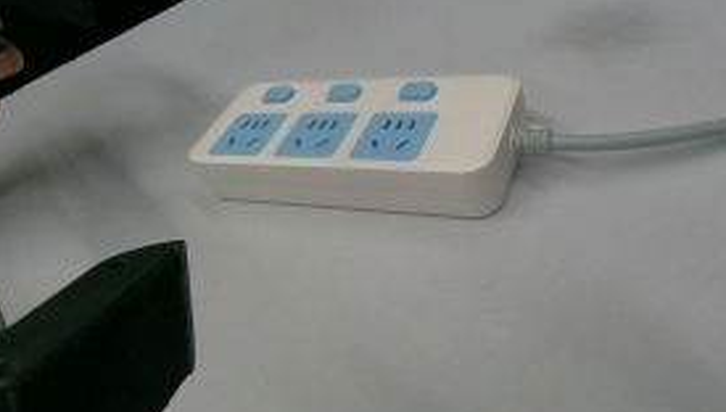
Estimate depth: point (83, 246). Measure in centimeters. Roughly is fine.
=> approx. 33 centimeters
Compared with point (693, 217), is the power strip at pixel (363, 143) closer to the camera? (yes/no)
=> no
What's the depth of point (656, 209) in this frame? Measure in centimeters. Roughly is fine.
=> approx. 22 centimeters
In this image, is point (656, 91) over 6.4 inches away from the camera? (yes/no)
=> yes
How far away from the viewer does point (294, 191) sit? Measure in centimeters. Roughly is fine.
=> approx. 28 centimeters
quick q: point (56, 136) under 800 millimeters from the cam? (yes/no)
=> yes
